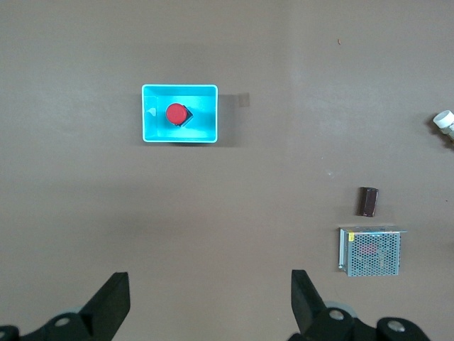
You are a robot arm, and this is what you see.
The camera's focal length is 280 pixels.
Operator: how wide would u say the red cap is
Robot: 3.9cm
Operator: Can you tell how far the red cap is from the camera?
Robot: 51.2cm
